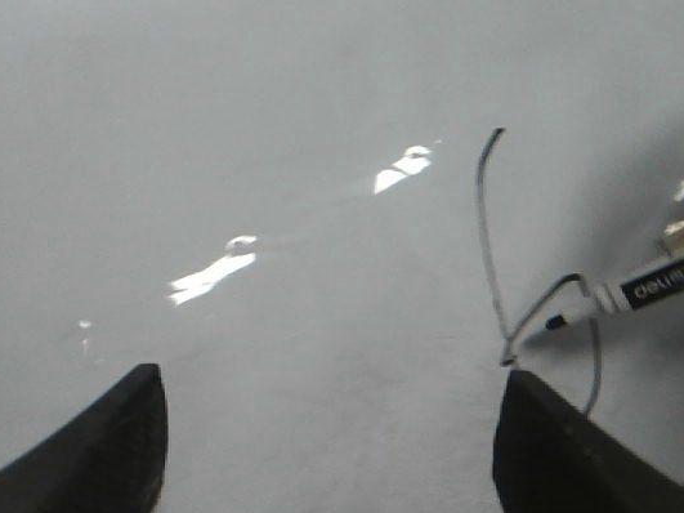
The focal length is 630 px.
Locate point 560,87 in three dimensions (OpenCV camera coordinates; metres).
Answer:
(0.098, -0.076, 0.284)

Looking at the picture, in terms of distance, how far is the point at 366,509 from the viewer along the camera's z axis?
0.229m

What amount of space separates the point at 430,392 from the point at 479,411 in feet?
0.084

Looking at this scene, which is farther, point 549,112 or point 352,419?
point 549,112

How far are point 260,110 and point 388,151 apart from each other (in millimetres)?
53

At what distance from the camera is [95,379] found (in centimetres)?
18.7

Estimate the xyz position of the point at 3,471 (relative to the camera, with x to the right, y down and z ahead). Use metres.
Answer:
(-0.041, 0.026, 0.078)

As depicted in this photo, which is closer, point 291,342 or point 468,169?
point 291,342

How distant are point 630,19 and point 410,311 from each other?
0.189 metres

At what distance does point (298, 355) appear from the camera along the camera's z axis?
218 millimetres

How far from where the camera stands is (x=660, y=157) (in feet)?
1.033

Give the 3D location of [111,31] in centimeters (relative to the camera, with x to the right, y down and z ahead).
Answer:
(-7.0, -6.9, 19.2)

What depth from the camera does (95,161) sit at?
189mm

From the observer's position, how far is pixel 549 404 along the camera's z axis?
101 millimetres

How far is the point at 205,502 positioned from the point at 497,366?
0.125 metres

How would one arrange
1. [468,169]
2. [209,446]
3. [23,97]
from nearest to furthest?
1. [23,97]
2. [209,446]
3. [468,169]

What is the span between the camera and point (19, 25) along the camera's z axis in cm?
18.0

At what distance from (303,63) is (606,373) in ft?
0.628

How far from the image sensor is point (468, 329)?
0.254m

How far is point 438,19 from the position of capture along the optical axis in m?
0.252

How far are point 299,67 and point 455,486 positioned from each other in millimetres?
167

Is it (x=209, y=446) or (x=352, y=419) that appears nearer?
(x=209, y=446)

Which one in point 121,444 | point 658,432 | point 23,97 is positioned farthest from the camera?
point 658,432
